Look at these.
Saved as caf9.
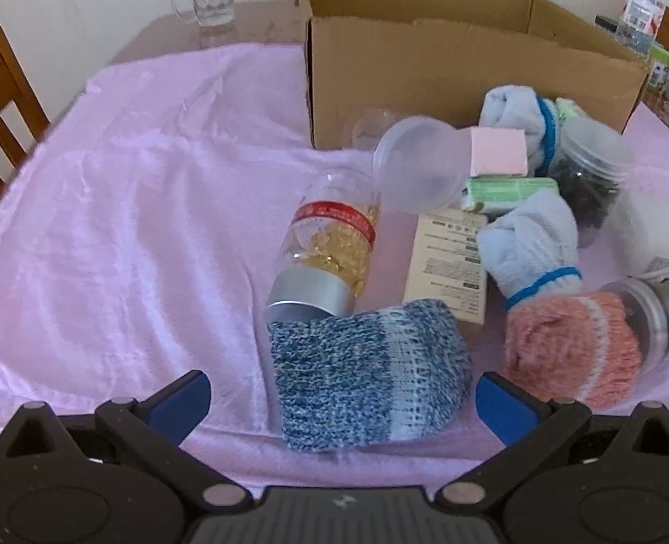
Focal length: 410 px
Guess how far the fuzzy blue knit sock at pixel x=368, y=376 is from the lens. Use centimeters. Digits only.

14.4

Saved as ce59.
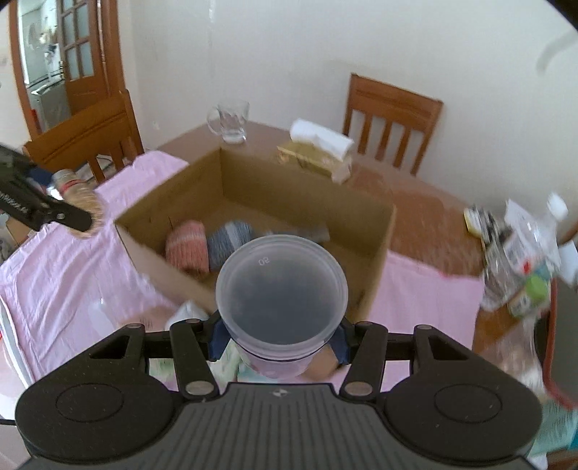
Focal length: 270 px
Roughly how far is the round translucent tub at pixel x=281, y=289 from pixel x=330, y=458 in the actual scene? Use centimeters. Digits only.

8.2

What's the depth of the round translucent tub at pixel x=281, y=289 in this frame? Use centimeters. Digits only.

11.5

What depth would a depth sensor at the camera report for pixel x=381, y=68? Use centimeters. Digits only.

83.8

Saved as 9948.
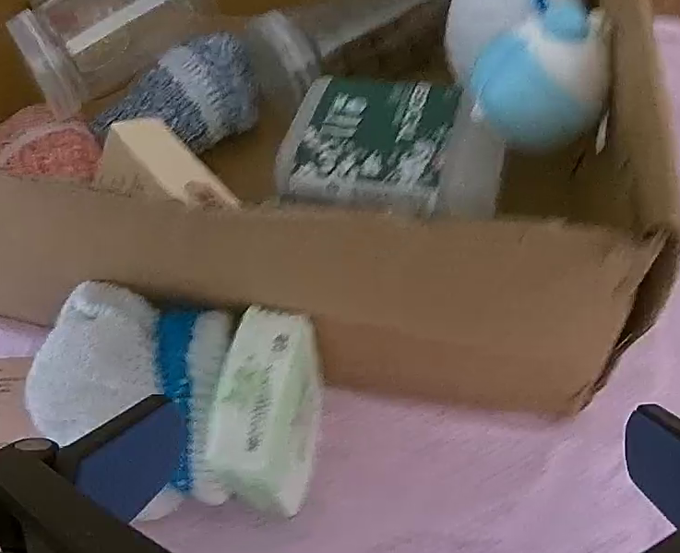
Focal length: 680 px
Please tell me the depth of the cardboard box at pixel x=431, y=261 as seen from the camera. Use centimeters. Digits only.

15.4

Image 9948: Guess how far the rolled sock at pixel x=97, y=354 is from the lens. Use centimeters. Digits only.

17.8

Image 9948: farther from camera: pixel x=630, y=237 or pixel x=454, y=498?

pixel x=454, y=498

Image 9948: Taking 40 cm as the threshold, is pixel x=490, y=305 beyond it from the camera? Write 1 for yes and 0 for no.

0

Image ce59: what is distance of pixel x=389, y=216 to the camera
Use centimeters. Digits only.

32.8

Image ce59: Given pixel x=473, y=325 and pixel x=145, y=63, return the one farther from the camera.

pixel x=145, y=63

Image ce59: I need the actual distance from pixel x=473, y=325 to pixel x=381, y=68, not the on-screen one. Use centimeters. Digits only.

98.1

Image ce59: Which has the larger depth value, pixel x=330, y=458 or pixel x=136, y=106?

pixel x=136, y=106

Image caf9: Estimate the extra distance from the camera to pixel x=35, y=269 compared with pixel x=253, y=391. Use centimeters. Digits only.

4.5

